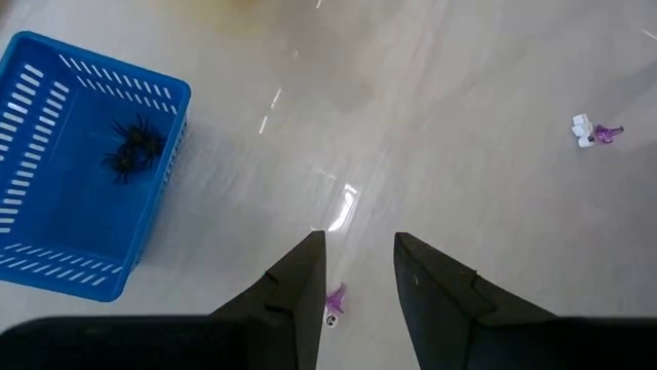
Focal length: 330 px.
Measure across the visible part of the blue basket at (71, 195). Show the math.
True size: about 15.3 cm
Opposite edges: (33, 287), (104, 55)
Size in pixels = sqrt((104 - 33)^2 + (287 - 55)^2) = 243 px
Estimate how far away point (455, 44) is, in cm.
33.9
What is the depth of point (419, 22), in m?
0.334
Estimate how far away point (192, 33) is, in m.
0.291
